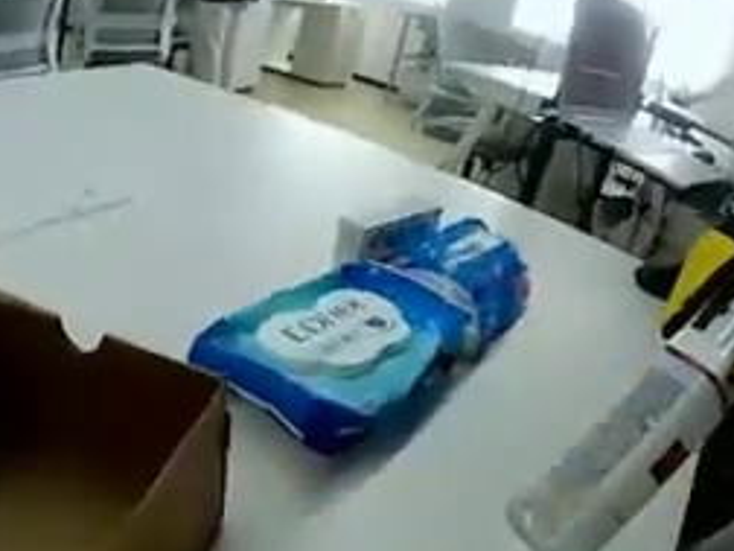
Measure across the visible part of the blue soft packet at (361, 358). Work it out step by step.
Real span ~ 12.7 cm
Opposite edges: (274, 295), (427, 406)
Span in the image = sqrt((427 - 274)**2 + (406 - 295)**2) = 189 px
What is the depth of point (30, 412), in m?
0.263
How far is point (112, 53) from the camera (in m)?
2.563
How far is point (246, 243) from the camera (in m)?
0.532
